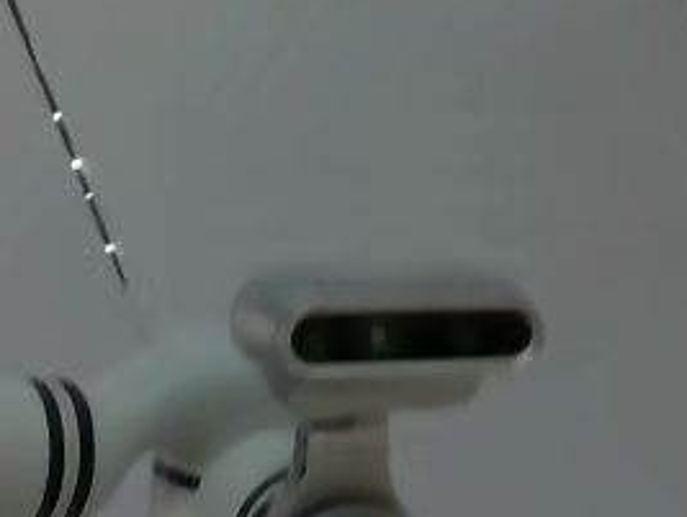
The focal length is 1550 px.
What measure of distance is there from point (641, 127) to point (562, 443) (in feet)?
0.672

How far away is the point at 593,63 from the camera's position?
0.970 metres

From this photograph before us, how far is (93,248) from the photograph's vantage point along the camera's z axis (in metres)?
0.896

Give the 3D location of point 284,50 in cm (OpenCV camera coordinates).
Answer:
(-3.6, -12.5, 93.5)

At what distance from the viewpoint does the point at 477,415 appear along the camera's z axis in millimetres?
928

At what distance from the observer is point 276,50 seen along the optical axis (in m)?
0.934

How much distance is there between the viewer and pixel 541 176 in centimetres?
95.4

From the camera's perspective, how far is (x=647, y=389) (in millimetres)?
948

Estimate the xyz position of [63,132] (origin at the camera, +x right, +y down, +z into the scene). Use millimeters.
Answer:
(-161, -73, 903)

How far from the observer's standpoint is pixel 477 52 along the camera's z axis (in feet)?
3.141

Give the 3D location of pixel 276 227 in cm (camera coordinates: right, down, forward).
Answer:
(-4.0, -1.8, 92.1)

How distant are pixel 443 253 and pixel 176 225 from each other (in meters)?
0.161

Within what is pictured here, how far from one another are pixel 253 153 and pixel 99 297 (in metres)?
0.124

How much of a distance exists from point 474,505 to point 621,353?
5.12 inches

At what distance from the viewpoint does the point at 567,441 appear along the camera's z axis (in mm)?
935

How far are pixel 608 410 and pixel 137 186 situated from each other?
313 millimetres

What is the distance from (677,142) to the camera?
973 mm
